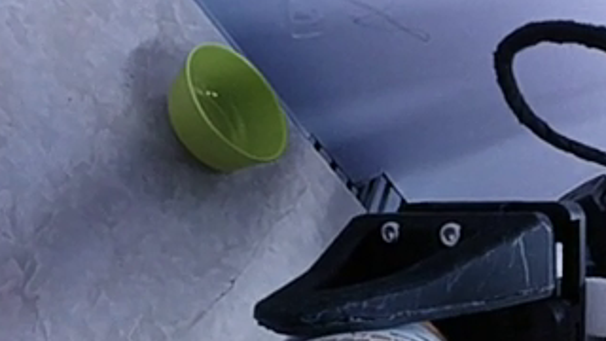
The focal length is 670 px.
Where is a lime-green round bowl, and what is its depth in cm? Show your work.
Pixel: (222, 143)
Edges: (193, 49), (251, 166)
Size in the image = sqrt((251 - 193)^2 + (166 - 49)^2) = 131 px
True size ≈ 10.9 cm
Depth = focal length * true size / size in the image = 670 * 10.9 / 131 = 55.7 cm
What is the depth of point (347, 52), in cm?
75.3
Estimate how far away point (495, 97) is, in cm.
73.9
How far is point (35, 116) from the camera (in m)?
0.42
